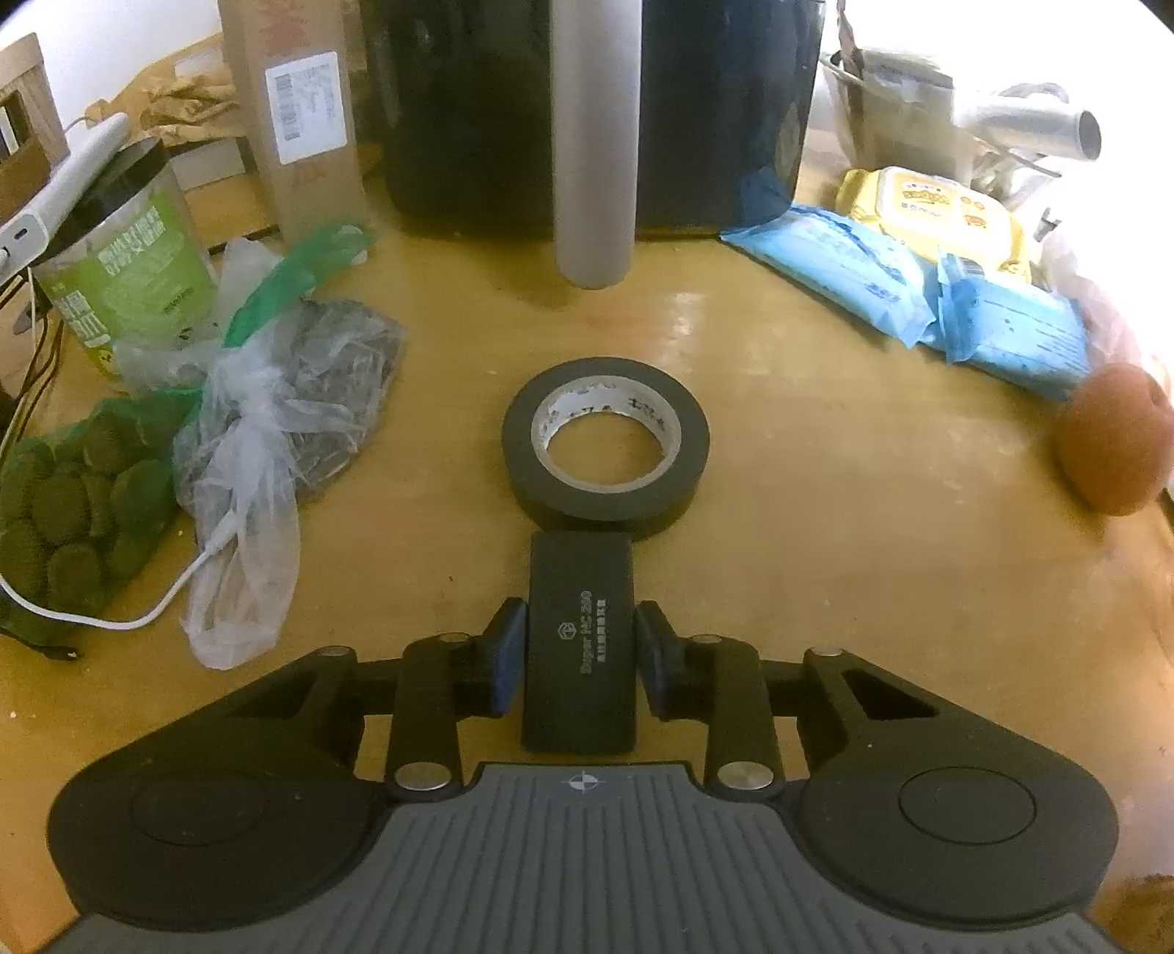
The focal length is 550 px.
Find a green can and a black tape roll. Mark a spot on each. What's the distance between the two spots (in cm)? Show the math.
Green can: pixel (148, 279), depth ≈ 19.2 cm
Black tape roll: pixel (588, 385), depth ≈ 20.1 cm
Offset across the image ≈ 22.8 cm
Depth offset = 20.1 - 19.2 = 0.9 cm
Distance = √(offset across the image² + depth offset²) = √(22.8² + 0.9²) = 22.8 cm
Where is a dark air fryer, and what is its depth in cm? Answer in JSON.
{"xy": [679, 104], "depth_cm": 21.0}
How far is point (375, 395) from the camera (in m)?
0.212
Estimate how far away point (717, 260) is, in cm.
27.5
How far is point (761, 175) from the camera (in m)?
0.256
